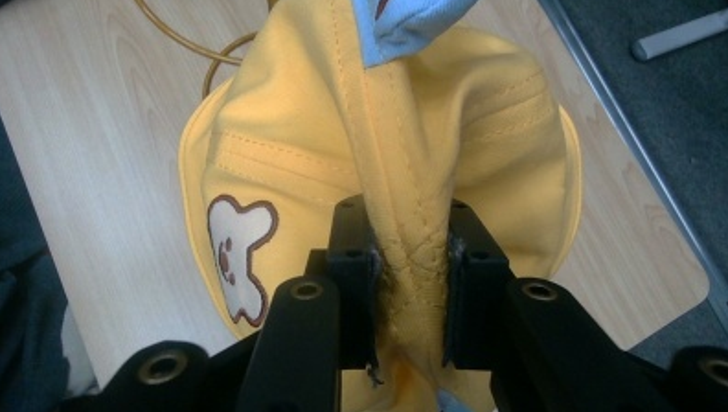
What is the depth value of pixel column 705, row 330, in centimetres? ~108.7 centimeters
How far does pixel column 129, row 181 lie from the point of view of this shot, in centimetres? ~38.2 centimeters
Estimate depth: pixel column 613, row 114. Answer in centimetres. ~122.1 centimeters
Straight-line distance, pixel column 613, row 114 to pixel column 572, row 286, in centimetres? ~102.7 centimeters
Would you say pixel column 91, row 243 is behind pixel column 572, row 286, depth-wise, from the camera's view? no
Pixel column 149, row 210 or pixel column 671, row 142: which one is farther away from the camera? pixel column 671, row 142
